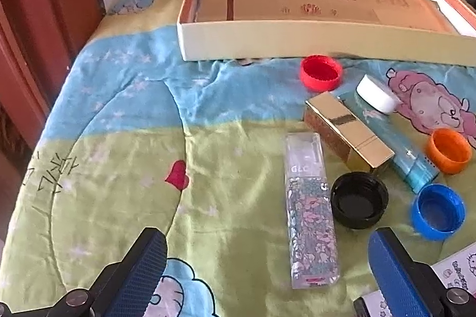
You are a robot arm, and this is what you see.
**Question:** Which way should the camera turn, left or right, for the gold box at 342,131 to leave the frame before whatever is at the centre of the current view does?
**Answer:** Left

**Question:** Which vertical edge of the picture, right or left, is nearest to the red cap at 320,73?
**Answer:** Right

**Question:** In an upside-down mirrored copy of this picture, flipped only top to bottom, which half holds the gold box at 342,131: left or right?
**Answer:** Right

